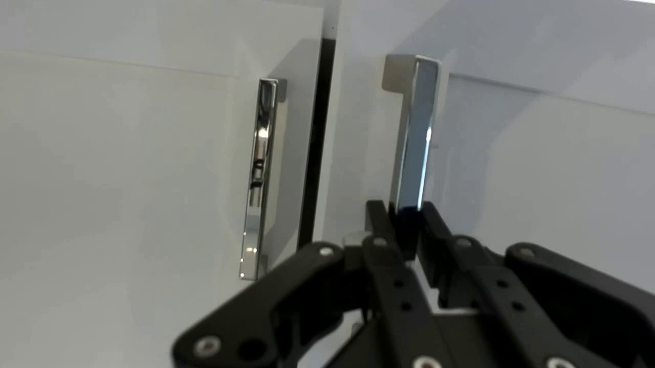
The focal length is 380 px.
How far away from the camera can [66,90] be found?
28.7 cm

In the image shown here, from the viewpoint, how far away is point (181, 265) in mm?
298

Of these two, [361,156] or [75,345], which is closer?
[361,156]

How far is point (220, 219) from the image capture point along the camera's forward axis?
293 millimetres

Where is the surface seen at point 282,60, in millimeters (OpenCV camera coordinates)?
(-35, -92, 278)

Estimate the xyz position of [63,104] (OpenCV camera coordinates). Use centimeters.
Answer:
(-20.4, -6.2, 28.8)

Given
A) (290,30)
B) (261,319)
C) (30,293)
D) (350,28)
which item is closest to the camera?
(261,319)

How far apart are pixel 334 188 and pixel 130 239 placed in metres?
0.191

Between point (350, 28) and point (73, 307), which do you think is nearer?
point (350, 28)

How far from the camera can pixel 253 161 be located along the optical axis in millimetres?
252

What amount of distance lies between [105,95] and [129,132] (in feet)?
0.108

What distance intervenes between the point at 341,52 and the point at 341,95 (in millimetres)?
22

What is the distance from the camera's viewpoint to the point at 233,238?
0.293 m

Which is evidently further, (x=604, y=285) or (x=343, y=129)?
(x=343, y=129)

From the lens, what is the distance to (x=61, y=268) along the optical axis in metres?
0.300

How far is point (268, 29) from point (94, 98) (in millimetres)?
144

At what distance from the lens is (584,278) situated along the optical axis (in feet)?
0.347

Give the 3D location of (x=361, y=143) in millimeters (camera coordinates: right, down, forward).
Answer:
(16, -22, 202)

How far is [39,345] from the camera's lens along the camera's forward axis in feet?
1.003

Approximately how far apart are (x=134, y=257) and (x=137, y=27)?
0.581 ft

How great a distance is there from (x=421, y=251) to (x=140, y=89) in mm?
246

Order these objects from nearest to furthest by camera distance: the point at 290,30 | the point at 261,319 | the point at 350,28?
the point at 261,319
the point at 350,28
the point at 290,30

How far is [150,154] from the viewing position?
291mm
